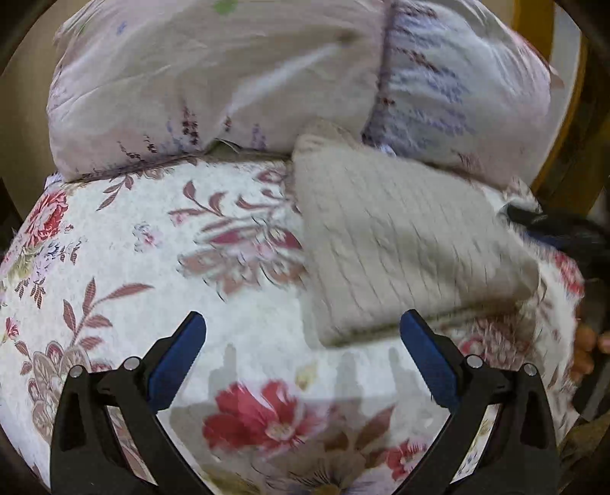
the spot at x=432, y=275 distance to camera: 16.3 cm
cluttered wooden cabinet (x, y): no cluttered wooden cabinet in this image
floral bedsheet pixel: x=153, y=248
